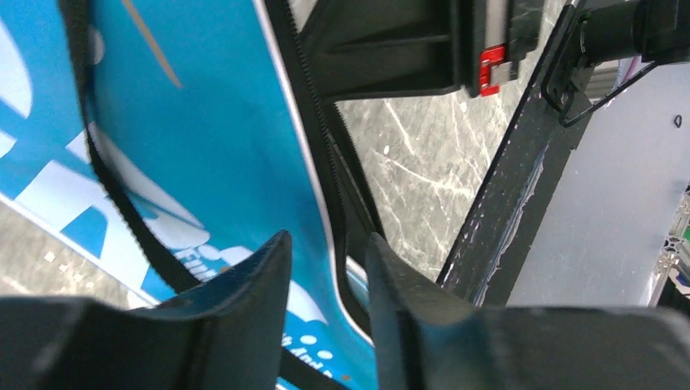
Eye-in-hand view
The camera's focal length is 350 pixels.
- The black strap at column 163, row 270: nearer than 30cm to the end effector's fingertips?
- Yes
